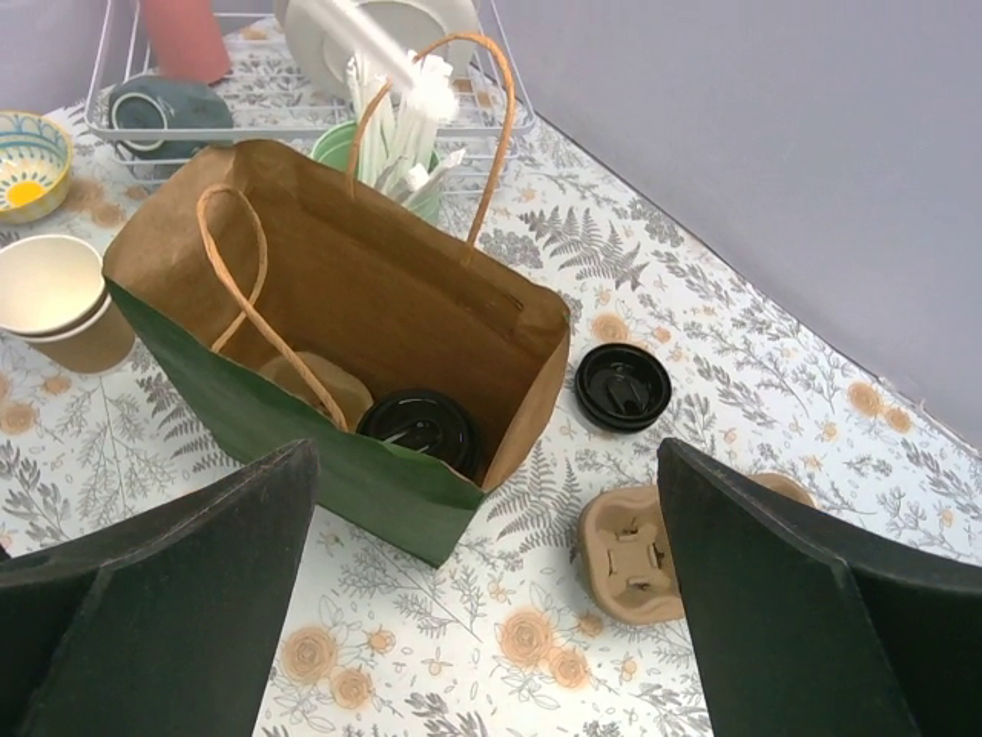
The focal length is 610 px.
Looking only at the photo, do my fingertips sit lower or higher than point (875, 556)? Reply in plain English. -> In the photo, the fingertips appear higher than point (875, 556).
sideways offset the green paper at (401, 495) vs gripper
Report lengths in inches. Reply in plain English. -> Maybe 1.8 inches left.
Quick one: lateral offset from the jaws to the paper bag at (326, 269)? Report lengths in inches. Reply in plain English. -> Should be 4.3 inches left.
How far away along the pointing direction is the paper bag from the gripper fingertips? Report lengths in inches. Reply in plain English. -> 9.0 inches from the fingertips.
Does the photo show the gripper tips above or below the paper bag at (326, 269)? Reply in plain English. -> The gripper tips appear below the paper bag at (326, 269) in the photo.
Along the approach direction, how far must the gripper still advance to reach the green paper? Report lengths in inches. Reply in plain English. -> 2.7 inches ahead.
